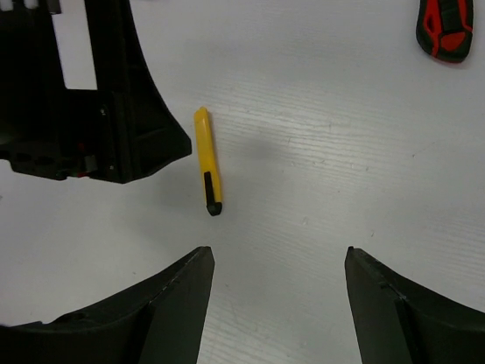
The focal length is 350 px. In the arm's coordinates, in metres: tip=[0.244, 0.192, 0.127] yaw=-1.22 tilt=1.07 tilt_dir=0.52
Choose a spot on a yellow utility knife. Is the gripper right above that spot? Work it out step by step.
Yellow utility knife: at (205, 146)
Spot straight below the gripper: (327, 262)
Gap right in the picture ~ -0.105 m
Gap up in the picture ~ 0.104 m
Picture right, in the arm's axes = (cos(yaw), sin(yaw)) = (cos(-1.22), sin(-1.22)) = (0.344, -0.939)
Picture up, in the arm's axes = (-sin(yaw), cos(yaw)) = (0.939, 0.344)
Move = gap right * picture right + gap up * picture up = -0.105 * (0.344, -0.939) + 0.104 * (0.939, 0.344) = (0.062, 0.134) m
New position = tip + move = (0.244, 0.192) + (0.062, 0.134) = (0.306, 0.326) m
Length of the move = sqrt(0.062**2 + 0.134**2) = 0.148 m
Lined up (within 0.02 m)? 0.148 >= 0.02, so no
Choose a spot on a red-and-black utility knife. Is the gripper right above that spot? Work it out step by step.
Red-and-black utility knife: at (444, 26)
Spot straight below the gripper: (327, 262)
Gap right in the picture ~ 0.096 m
Gap up in the picture ~ 0.170 m
Picture right, in the arm's axes = (cos(yaw), sin(yaw)) = (cos(-1.22), sin(-1.22)) = (0.344, -0.939)
Picture up, in the arm's axes = (-sin(yaw), cos(yaw)) = (0.939, 0.344)
Move = gap right * picture right + gap up * picture up = 0.096 * (0.344, -0.939) + 0.170 * (0.939, 0.344) = (0.193, -0.032) m
New position = tip + move = (0.244, 0.192) + (0.193, -0.032) = (0.437, 0.160) m
Length of the move = sqrt(0.193**2 + (-0.032)**2) = 0.196 m
Lined up (within 0.02 m)? 0.196 >= 0.02, so no
